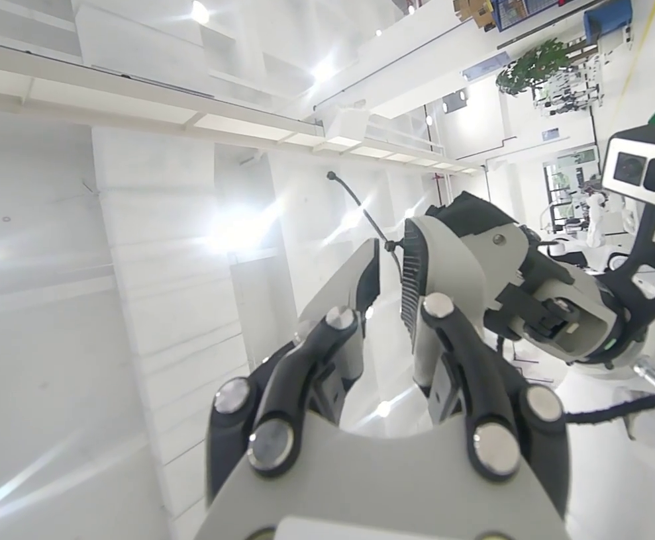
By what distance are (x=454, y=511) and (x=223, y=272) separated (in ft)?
18.230

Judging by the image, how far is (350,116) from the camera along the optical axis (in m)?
5.325

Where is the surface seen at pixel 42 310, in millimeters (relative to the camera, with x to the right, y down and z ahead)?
(-3216, 405, 4298)

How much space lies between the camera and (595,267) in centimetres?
201.2

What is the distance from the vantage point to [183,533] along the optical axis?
5212mm

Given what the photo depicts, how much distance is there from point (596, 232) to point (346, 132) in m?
4.529

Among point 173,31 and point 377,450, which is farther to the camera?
point 173,31

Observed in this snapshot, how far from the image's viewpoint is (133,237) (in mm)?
4786

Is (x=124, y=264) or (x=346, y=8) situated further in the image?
(x=346, y=8)

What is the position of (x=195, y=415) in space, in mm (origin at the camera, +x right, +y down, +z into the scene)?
(-1888, 2170, 5320)

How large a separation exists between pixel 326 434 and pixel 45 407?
5.578 meters

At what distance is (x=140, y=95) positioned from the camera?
3.964m

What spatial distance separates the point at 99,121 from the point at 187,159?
3.409 ft

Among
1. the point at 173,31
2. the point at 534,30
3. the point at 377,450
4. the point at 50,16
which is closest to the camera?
the point at 377,450

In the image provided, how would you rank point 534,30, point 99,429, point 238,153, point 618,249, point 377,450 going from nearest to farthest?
point 377,450, point 618,249, point 534,30, point 99,429, point 238,153

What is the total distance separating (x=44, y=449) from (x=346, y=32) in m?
7.798

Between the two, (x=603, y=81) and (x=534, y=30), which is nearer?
(x=534, y=30)

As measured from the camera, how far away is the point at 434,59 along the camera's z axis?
4267 millimetres

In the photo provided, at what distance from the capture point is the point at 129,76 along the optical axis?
4033 mm

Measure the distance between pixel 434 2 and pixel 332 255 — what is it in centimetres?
460.5

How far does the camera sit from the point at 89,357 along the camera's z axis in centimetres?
461.8

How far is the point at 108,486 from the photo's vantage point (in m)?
4.895

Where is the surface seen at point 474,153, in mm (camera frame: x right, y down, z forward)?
(3849, -3037, 6805)
